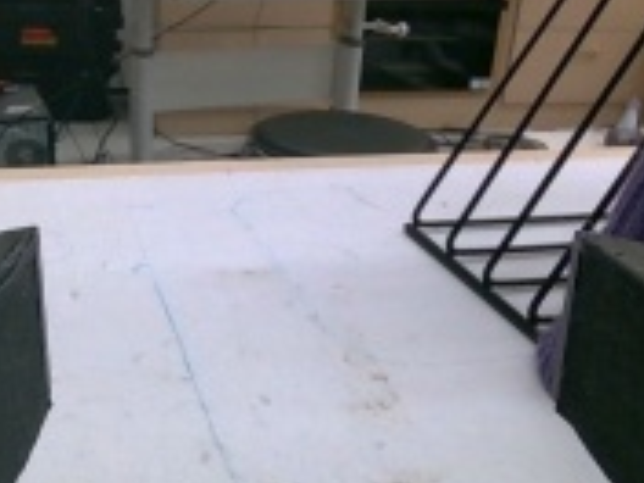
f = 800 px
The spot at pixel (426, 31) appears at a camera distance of 293.5 cm.
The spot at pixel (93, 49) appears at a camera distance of 268.7 cm.
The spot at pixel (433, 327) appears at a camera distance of 30.6 cm.
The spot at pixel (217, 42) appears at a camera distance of 261.5 cm.
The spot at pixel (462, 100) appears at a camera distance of 304.8 cm.
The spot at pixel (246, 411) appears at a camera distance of 24.5 cm.
